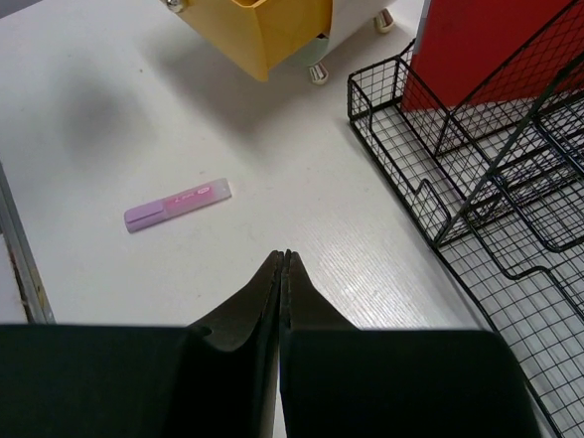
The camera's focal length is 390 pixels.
**Question:** How do the pink highlighter at x=177, y=203 and the red folder at x=500, y=34 compare, which is closer to the camera?
**Answer:** The red folder

**Question:** what is distance between the pink highlighter at x=177, y=203 and the red folder at x=500, y=34
**Answer:** ~36.2 centimetres

**Question:** camera to the spot at pixel x=536, y=26 distance pls
**Answer:** ~35.0 centimetres

